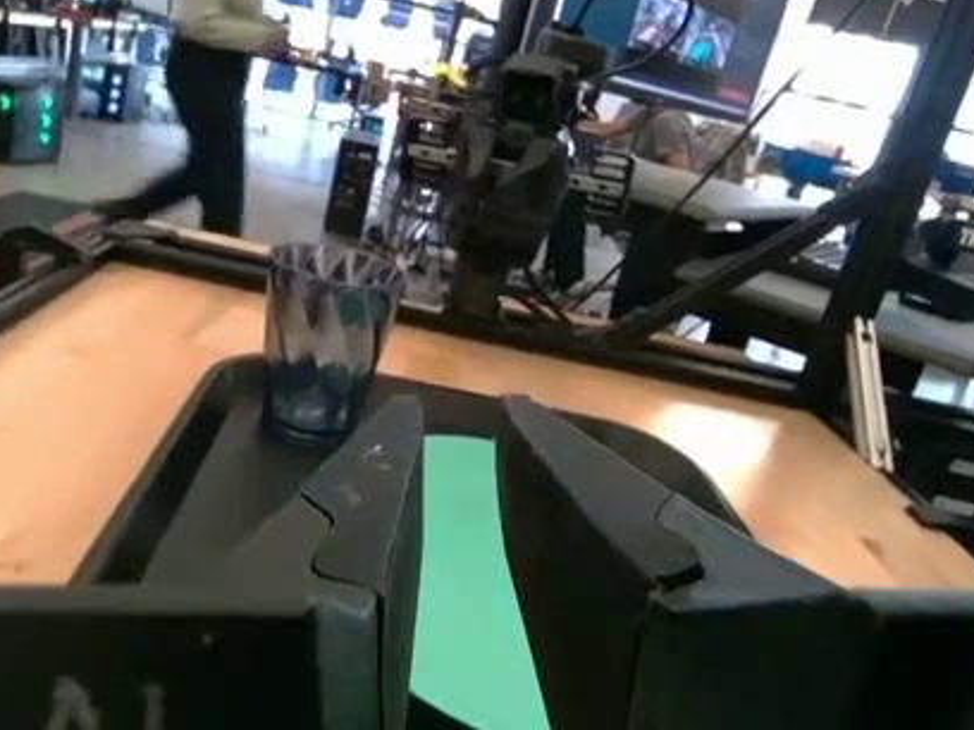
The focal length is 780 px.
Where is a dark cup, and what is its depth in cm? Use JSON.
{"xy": [333, 285], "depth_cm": 47.5}
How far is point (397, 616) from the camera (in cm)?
7.6
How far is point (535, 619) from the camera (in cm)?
8.5
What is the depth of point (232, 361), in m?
0.549
